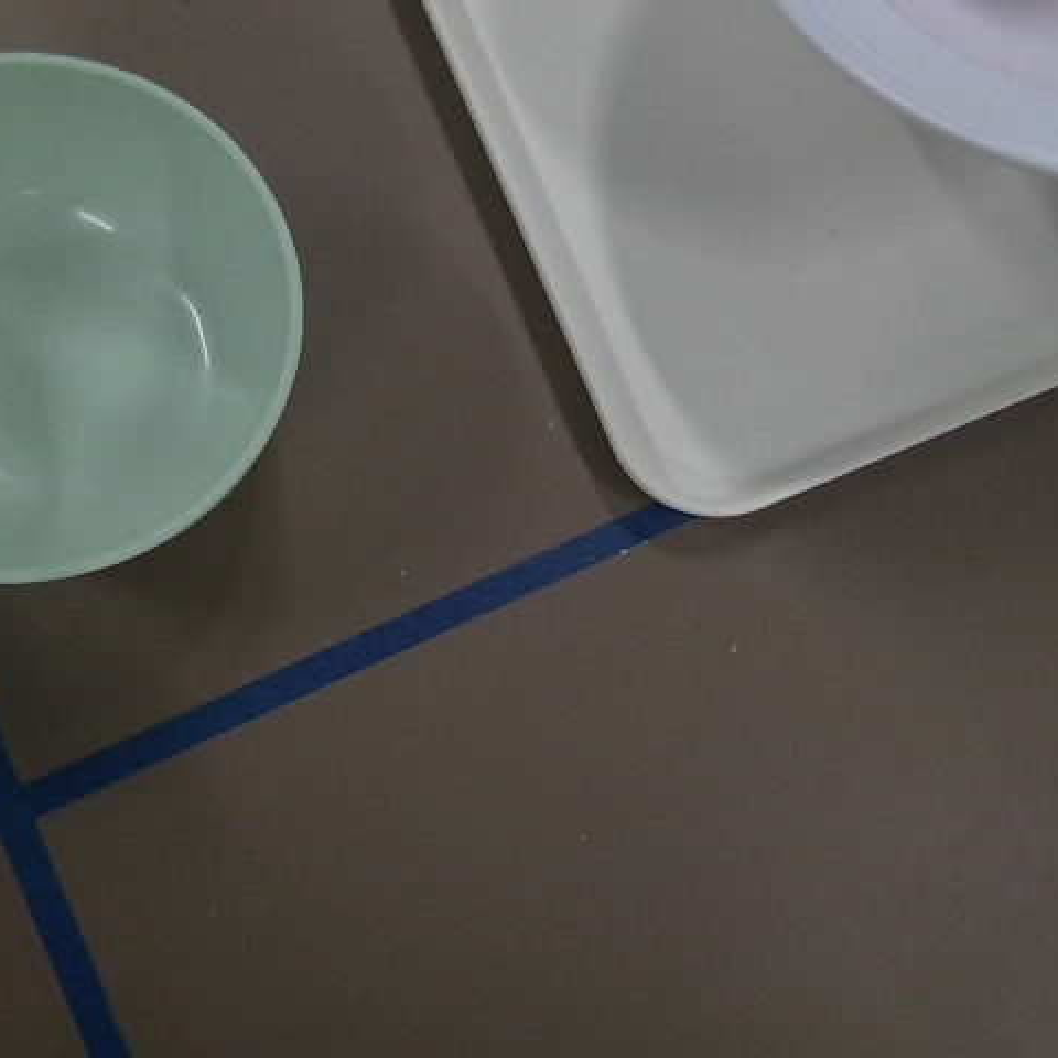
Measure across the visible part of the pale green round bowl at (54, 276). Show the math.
Actual size ≈ 13.2 cm
Opposite edges: (51, 56), (51, 578)
Size in the image = 578 − 56 = 522 px
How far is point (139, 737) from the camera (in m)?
0.29
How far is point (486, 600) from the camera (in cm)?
30.7
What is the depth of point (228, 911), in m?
0.29
